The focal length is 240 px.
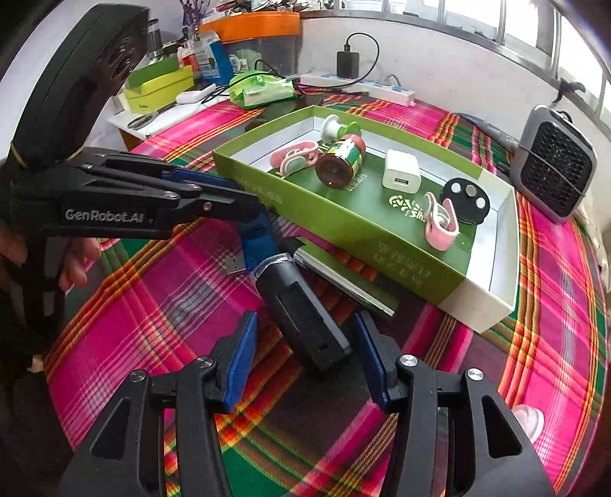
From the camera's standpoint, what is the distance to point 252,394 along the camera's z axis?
10.3cm

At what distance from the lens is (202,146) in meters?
0.26

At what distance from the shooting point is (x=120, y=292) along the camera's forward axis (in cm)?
13.8

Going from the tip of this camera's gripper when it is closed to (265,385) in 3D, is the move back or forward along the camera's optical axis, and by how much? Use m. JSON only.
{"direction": "back", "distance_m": 0.023}

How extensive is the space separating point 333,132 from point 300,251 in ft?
0.51

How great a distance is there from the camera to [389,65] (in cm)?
40.0

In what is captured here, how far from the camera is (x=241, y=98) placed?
0.31m

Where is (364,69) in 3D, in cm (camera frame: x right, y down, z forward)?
(15.5, -48.1, 44.7)

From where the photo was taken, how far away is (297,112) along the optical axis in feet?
0.74

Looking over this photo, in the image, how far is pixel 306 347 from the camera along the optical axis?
0.10m

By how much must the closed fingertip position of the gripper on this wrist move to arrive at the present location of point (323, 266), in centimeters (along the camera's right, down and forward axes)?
(1.0, -3.1, 0.2)

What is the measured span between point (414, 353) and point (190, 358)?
4.95 inches

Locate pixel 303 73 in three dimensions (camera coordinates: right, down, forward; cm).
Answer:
(-0.2, -55.9, 55.8)

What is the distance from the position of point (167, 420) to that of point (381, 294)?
14.0cm

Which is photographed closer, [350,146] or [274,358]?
[274,358]

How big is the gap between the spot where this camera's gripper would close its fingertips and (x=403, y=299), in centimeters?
6.0

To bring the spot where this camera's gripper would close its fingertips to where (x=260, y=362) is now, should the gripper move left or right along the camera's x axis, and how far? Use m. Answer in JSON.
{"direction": "left", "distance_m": 0.024}

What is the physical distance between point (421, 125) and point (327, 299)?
33.5 cm

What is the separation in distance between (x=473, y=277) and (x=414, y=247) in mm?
73

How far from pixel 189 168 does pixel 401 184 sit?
0.724 feet

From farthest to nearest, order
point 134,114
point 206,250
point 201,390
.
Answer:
1. point 134,114
2. point 206,250
3. point 201,390

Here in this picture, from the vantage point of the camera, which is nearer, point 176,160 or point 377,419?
point 377,419

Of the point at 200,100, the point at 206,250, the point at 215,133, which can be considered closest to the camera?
the point at 206,250

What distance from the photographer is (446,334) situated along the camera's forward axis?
0.12 meters

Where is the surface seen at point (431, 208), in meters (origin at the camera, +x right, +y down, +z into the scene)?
(0.096, -0.036, 0.155)

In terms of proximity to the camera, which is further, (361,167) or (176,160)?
(176,160)

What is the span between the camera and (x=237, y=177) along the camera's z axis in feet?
0.57
